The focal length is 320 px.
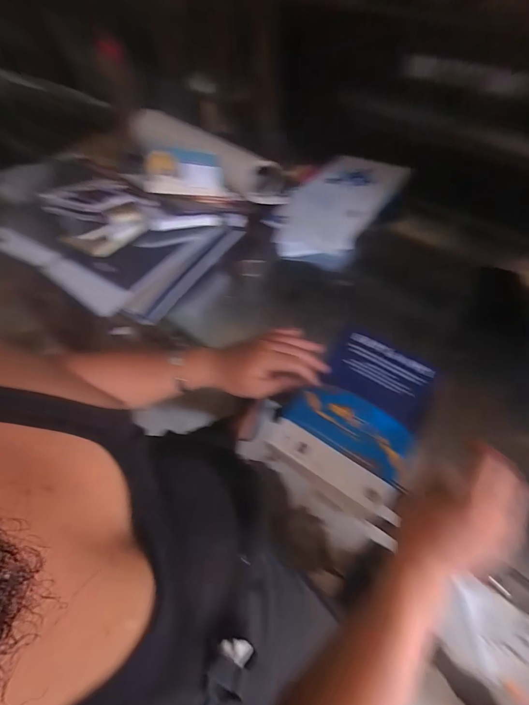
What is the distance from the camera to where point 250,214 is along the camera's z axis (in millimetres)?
683

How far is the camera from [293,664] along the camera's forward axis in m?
0.318

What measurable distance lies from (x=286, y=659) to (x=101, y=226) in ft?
2.155

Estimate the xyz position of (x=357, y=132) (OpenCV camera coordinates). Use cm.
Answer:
(20.2, -47.6, 69.6)

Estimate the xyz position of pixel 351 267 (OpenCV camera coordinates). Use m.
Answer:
(0.176, -0.171, 0.648)

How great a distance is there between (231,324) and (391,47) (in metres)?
0.575

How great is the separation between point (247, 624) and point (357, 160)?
2.835ft

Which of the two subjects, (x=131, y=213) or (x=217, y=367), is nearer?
(x=217, y=367)

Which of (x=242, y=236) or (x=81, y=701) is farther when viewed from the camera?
(x=242, y=236)

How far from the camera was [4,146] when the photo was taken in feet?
3.560

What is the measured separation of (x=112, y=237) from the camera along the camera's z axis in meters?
0.571

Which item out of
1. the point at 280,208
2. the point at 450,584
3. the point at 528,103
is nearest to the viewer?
the point at 528,103

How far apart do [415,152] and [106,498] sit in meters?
0.802

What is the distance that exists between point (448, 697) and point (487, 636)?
0.624ft

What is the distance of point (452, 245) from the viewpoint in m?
0.771

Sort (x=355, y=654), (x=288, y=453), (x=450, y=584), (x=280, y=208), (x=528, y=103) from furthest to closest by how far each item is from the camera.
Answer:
(x=450, y=584), (x=280, y=208), (x=528, y=103), (x=288, y=453), (x=355, y=654)

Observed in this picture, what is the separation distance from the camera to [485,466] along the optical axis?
30.3 cm

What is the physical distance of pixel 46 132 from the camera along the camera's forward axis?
1.043 m

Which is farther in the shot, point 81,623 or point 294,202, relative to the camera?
point 294,202

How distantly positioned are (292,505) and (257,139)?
110.3 centimetres

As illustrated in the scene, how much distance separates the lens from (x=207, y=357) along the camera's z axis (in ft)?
1.467

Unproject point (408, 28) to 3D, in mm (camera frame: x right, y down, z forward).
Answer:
(231, -519, 514)

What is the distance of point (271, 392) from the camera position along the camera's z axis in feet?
1.484
